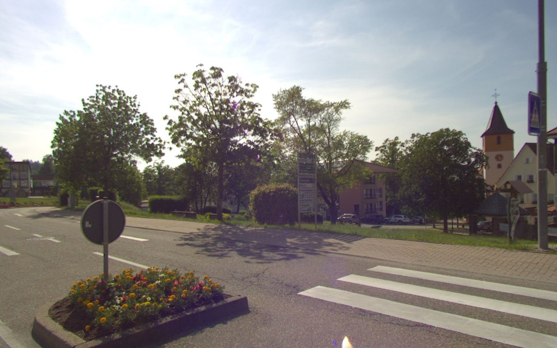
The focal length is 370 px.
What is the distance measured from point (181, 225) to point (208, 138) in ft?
12.6

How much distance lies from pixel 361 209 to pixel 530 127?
68955mm

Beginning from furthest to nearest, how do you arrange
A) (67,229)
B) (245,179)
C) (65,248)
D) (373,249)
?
(245,179), (67,229), (65,248), (373,249)

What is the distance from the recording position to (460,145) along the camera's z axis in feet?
126

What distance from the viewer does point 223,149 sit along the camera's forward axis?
14391 mm

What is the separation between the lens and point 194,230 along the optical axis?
45.9 feet

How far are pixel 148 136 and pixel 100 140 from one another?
422 centimetres

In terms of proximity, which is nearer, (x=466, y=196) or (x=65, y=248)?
(x=65, y=248)

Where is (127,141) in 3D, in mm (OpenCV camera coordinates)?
(-13005, -2712, 31480)

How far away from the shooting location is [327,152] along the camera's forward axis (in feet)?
147

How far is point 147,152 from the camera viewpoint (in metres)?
34.3

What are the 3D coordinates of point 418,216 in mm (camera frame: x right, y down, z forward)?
(16423, 4851, 43873)

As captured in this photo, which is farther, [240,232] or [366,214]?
[366,214]

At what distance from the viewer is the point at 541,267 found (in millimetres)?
6805

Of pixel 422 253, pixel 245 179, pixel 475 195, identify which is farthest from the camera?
pixel 245 179

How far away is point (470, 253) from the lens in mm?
8200

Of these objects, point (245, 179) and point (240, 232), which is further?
point (245, 179)

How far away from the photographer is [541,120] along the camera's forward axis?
7.79 meters

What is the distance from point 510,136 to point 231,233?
268ft

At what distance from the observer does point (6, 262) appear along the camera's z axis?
788 cm

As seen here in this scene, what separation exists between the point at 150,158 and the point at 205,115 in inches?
859

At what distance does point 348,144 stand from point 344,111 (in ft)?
14.3

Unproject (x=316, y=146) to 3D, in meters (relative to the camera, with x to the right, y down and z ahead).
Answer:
(5.15, -3.61, 49.93)
